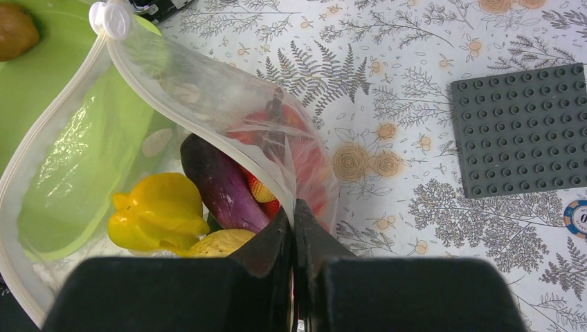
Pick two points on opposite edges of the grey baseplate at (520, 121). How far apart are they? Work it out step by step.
Actual span ≈ 12.7 cm
Opposite edges: (515, 72), (529, 192)
Apparent span = √((529 − 515)² + (192 − 72)²) = 121 px
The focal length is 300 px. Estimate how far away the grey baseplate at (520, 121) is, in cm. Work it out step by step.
Depth = focal length × actual span / apparent span = 300 × 12.7 / 121 = 31.5 cm
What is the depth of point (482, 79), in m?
0.32
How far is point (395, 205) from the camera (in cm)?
33.3
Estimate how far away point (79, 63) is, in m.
0.41
